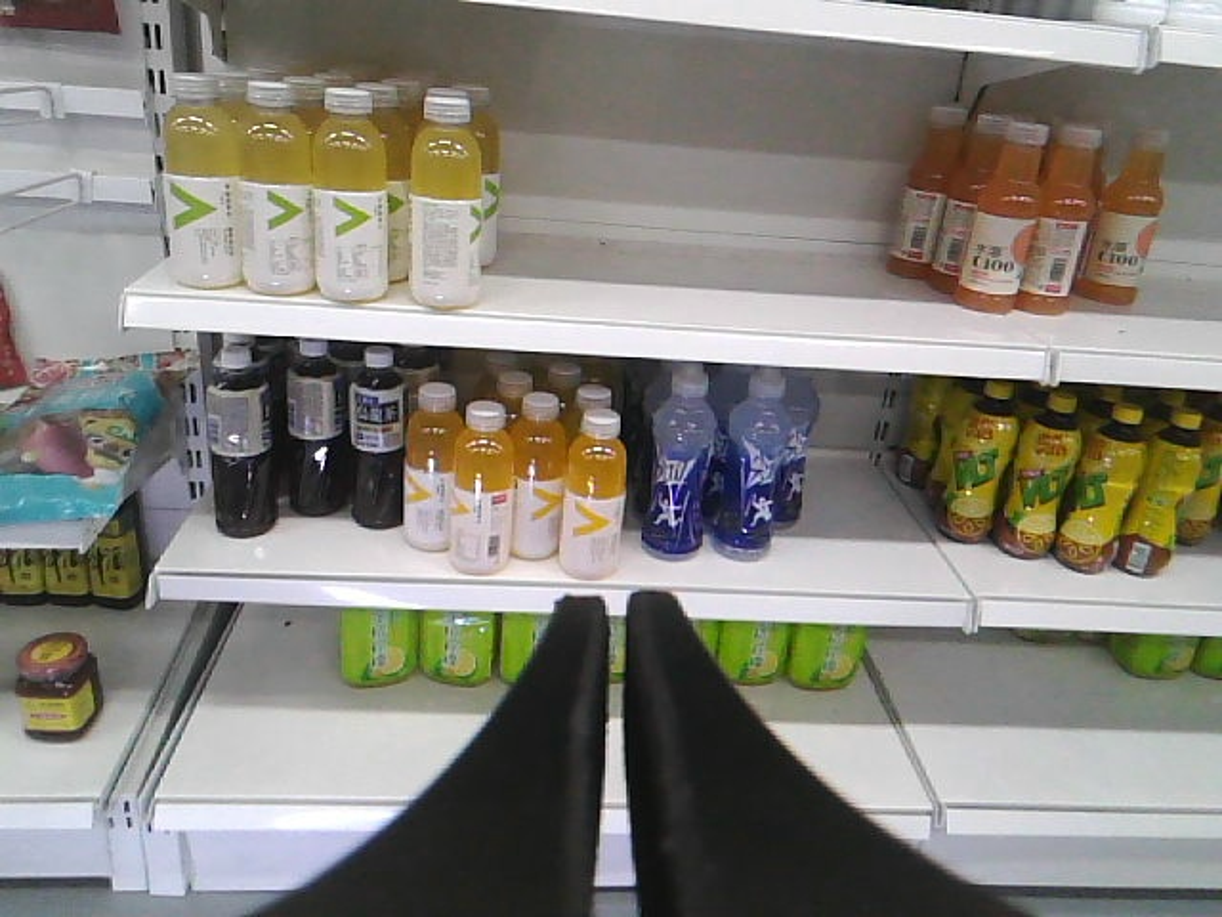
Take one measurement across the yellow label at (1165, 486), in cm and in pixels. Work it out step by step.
Physical size ≈ 11.9 cm
Edge pixels: (1146, 540), (1181, 445)
Size in pixels = sqrt((1181 - 1146)^2 + (540 - 445)^2) = 101 px
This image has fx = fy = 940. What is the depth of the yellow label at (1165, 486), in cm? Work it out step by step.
Depth = focal length * physical size / size in pixels = 940 * 11.9 / 101 = 110.8 cm
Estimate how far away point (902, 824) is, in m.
0.986
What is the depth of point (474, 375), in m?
0.988
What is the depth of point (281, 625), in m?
1.304
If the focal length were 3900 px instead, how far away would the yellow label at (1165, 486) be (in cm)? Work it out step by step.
Depth = focal length * physical size / size in pixels = 3900 * 11.9 / 101 = 459.5 cm
